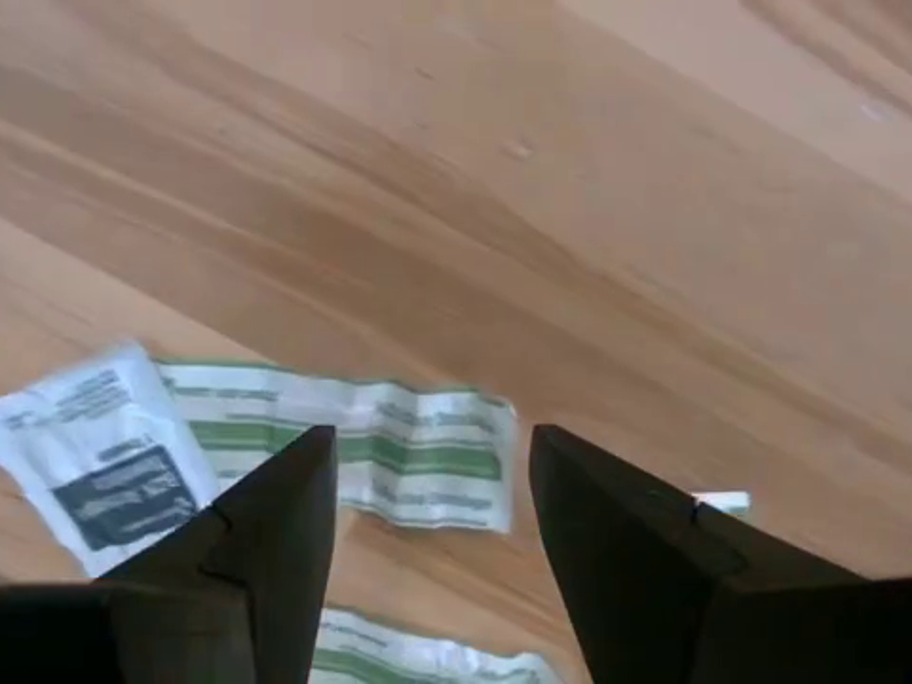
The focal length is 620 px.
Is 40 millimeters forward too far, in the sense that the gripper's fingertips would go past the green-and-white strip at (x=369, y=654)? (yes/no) yes
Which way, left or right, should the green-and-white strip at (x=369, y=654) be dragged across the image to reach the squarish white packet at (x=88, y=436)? left
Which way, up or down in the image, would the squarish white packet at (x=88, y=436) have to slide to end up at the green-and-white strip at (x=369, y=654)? down
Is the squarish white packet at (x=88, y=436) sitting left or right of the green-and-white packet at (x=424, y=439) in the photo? left
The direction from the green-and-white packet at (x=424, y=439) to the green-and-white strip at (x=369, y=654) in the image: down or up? down
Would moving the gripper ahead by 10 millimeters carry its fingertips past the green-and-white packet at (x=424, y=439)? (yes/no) no
